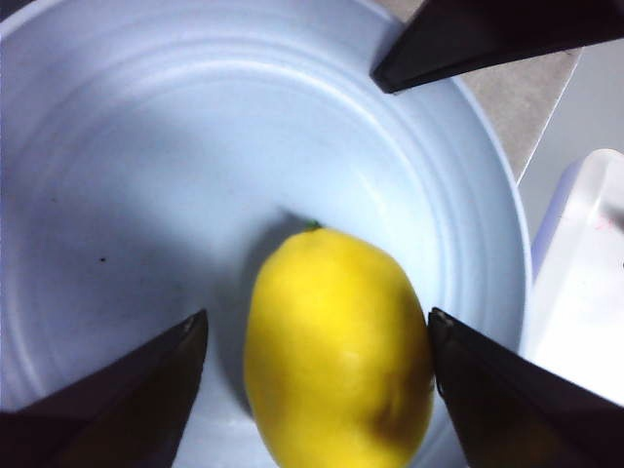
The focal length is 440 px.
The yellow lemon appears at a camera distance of 10.9cm.
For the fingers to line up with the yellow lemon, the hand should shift 0.5cm to the right.
